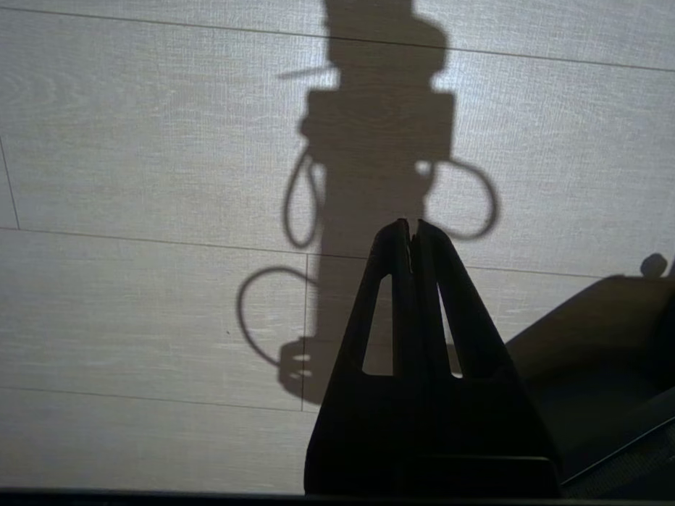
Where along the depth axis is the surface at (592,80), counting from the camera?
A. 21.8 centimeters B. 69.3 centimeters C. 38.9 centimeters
C
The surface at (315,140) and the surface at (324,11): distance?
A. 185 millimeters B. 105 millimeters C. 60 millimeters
B
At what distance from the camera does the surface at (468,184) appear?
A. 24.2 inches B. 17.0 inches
B
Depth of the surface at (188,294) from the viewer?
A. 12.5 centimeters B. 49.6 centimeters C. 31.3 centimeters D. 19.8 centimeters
B
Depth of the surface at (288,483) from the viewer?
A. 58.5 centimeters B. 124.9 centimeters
A
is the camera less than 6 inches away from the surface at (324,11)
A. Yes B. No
B
